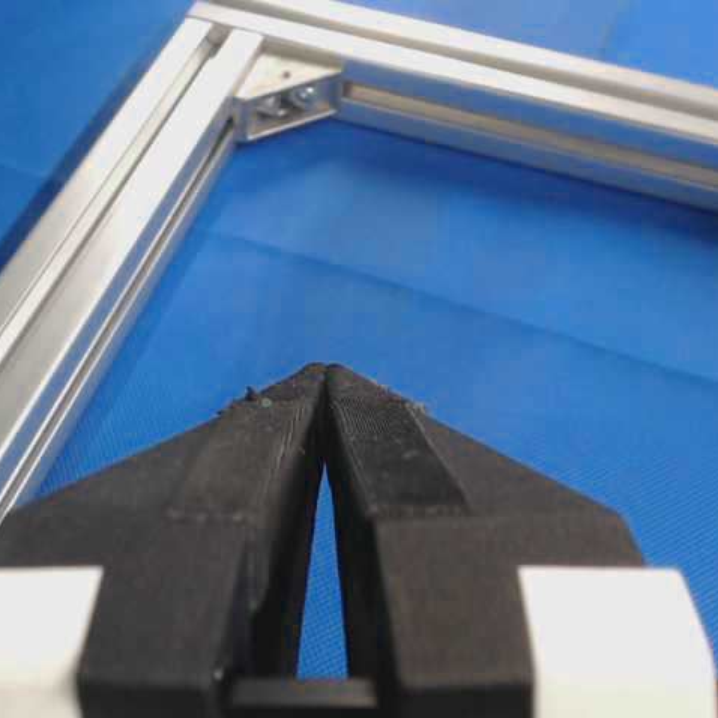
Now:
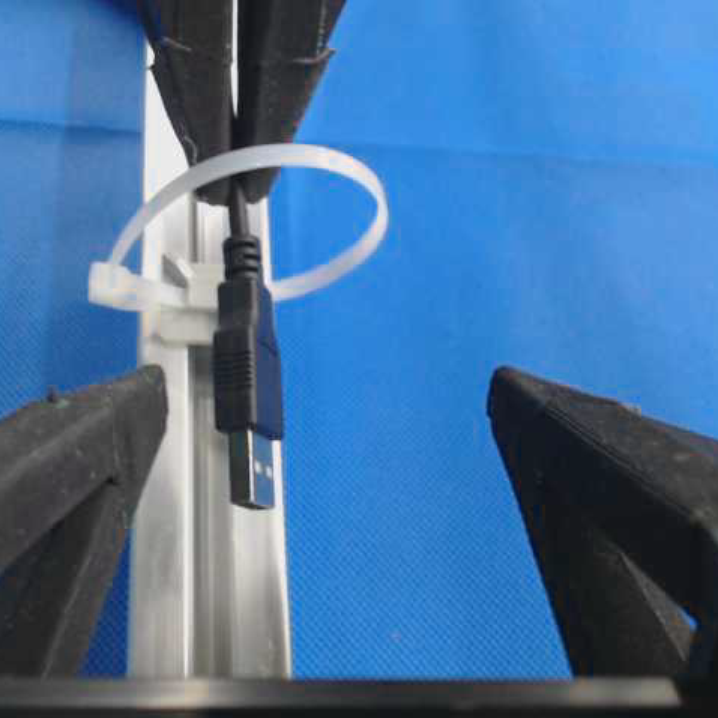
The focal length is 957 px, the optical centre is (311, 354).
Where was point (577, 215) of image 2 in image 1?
out of view
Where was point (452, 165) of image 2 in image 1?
out of view
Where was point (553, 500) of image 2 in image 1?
on the gripper
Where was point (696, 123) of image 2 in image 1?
out of view
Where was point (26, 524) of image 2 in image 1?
on the gripper
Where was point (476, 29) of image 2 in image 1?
out of view
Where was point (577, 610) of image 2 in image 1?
on the gripper
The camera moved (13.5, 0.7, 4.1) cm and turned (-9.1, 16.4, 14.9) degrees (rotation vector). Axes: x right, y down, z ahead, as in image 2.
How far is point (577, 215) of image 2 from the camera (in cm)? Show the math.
In image 1: out of view, so can't triangulate
Depth ≈ 27.4 cm
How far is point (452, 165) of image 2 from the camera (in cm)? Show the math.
In image 1: out of view, so can't triangulate
Depth ≈ 27.7 cm
